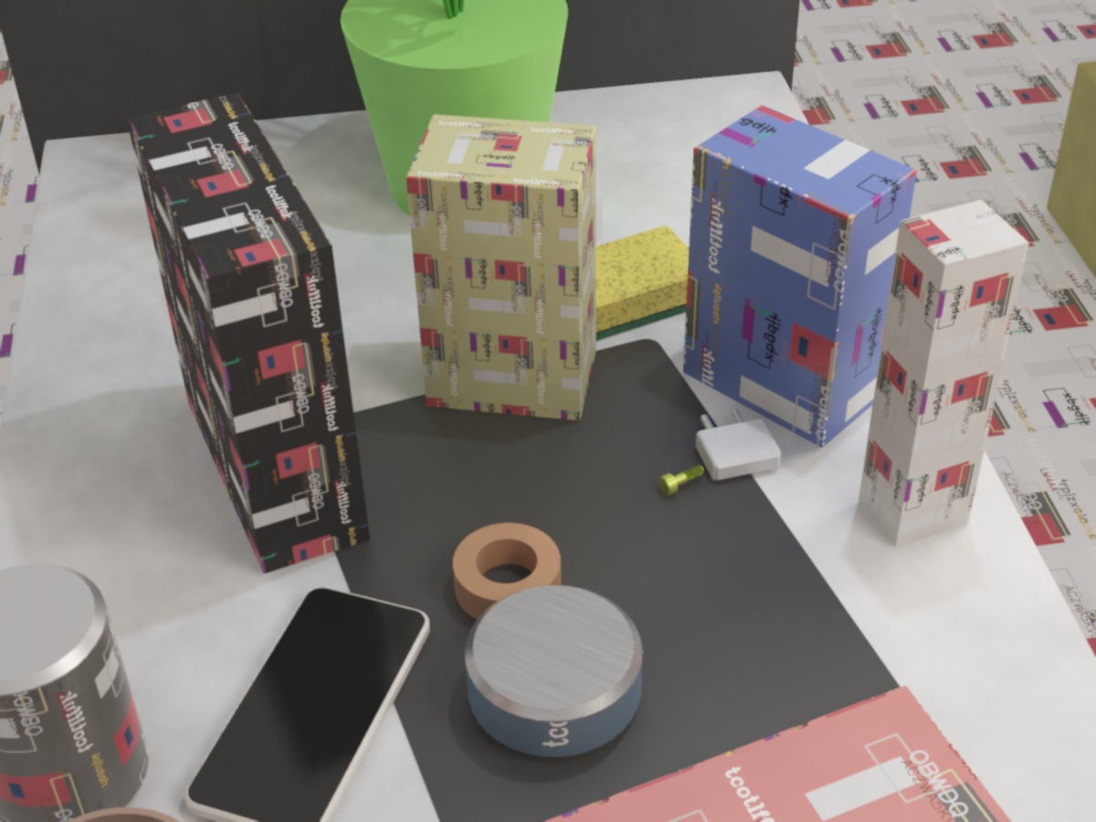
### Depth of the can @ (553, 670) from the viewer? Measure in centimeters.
about 75.6 centimeters

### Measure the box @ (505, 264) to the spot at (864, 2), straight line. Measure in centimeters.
about 226.6 centimeters

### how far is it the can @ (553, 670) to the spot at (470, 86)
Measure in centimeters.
about 41.4 centimeters

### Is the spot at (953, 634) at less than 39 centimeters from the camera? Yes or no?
no

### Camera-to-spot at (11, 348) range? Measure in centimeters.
about 222.4 centimeters

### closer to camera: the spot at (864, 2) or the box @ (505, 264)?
the box @ (505, 264)

